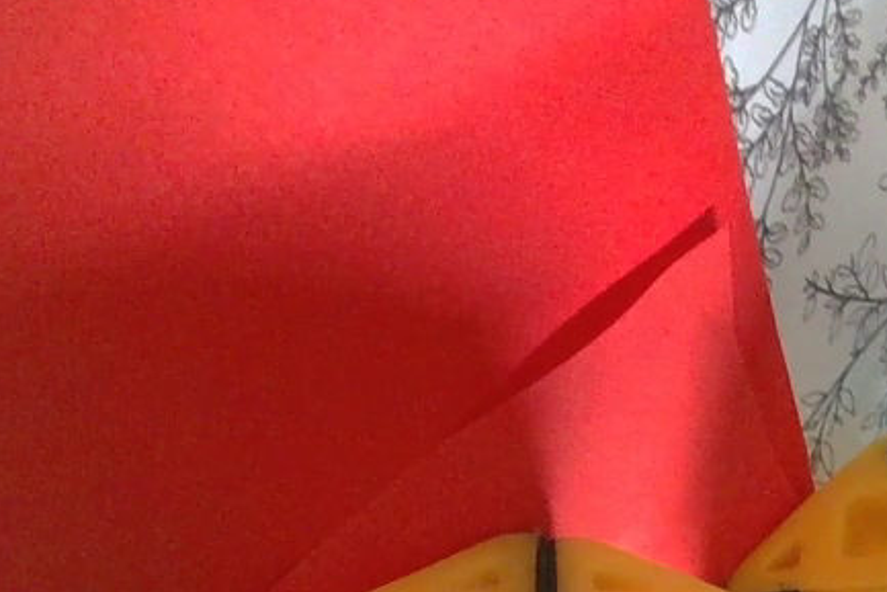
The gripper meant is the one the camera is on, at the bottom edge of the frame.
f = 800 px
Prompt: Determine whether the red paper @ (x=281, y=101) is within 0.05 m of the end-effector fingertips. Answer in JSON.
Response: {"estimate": false}

